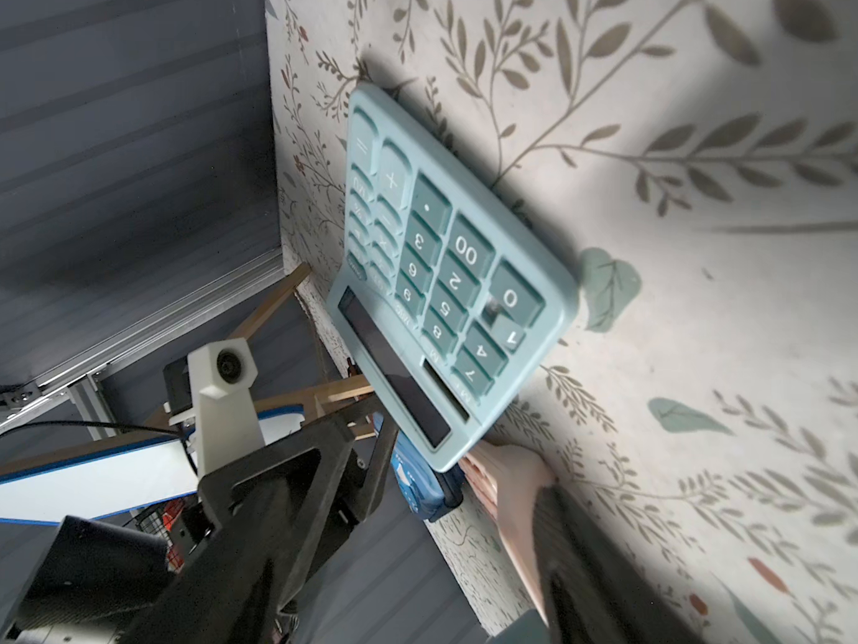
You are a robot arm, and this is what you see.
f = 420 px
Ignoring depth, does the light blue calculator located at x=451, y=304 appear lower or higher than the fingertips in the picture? The light blue calculator located at x=451, y=304 is higher in the picture.
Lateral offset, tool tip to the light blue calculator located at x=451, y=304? Just about 0.014 meters to the right.
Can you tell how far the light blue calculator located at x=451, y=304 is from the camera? About 0.169 meters.
